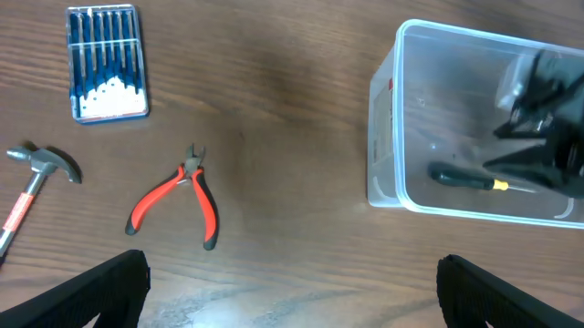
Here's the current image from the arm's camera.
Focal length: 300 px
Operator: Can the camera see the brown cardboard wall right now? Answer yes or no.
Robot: No
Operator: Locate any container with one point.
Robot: (447, 128)
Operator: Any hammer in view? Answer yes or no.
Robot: Yes
